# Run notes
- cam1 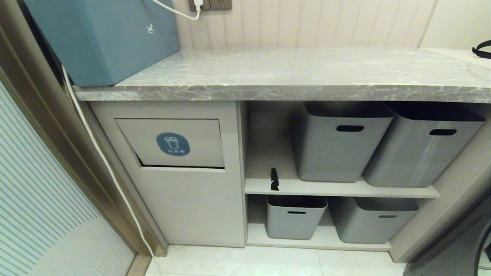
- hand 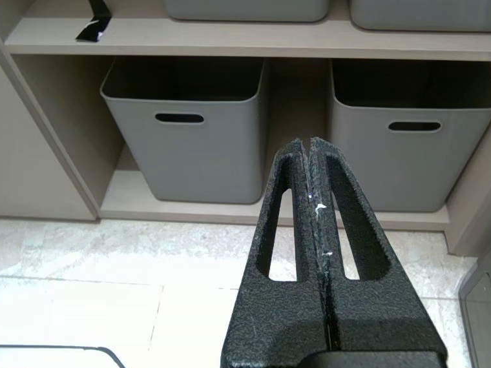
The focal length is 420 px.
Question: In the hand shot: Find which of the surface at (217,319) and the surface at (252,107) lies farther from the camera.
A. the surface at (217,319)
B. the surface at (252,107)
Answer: A.

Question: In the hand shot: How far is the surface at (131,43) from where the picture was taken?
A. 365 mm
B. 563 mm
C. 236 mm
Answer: B.

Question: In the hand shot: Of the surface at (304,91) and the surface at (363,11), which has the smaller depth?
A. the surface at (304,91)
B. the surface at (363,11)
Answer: B.

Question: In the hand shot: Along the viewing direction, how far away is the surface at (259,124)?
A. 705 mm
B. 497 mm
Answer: A.

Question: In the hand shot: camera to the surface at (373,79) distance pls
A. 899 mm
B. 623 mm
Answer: A.

